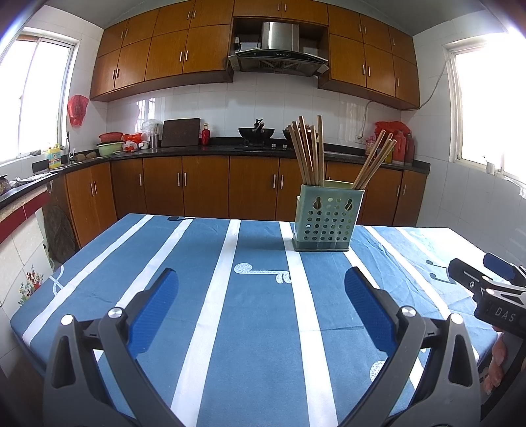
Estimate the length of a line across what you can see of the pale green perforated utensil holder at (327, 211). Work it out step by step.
Physical size ~ 15.4 cm
Edge pixels: (324, 250), (332, 180)
Size in the image = sqrt((332 - 324)**2 + (250 - 180)**2) = 70 px
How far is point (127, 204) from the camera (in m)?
1.573
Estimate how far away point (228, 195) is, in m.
1.575
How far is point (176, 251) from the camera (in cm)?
38.2
